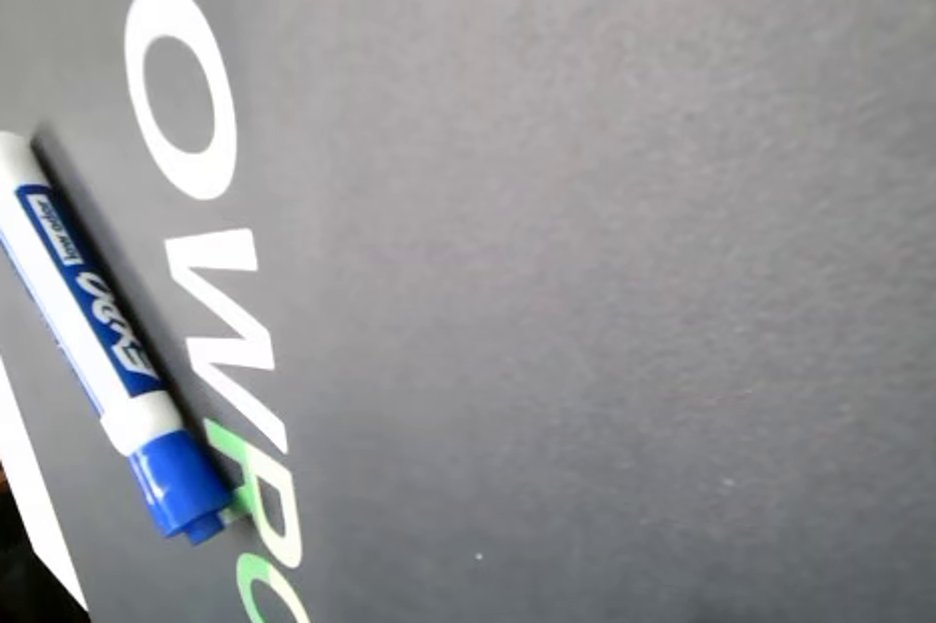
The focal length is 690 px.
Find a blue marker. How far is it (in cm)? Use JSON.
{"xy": [185, 495], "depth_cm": 17.4}
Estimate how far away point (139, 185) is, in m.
0.157
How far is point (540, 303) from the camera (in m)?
0.092
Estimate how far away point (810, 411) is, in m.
0.073
